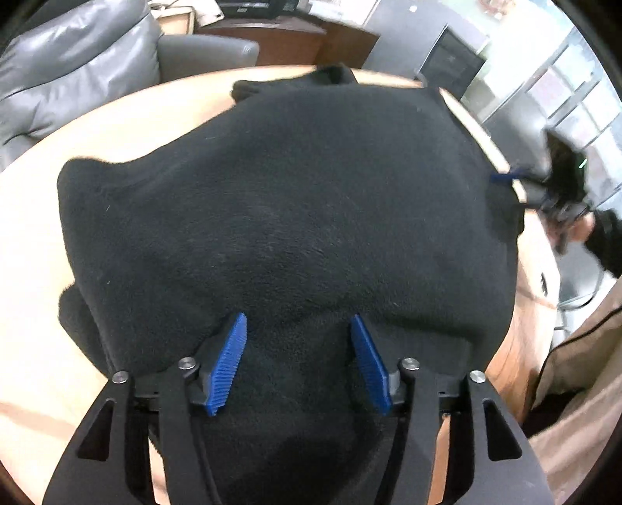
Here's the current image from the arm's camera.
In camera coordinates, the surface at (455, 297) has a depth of 13.8 cm.
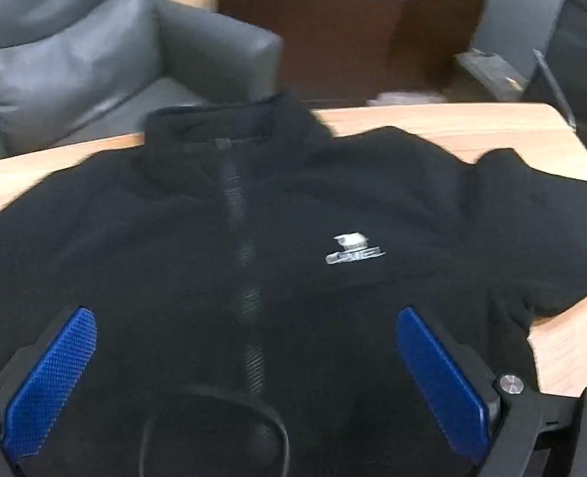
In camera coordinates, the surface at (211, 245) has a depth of 30.4 cm.
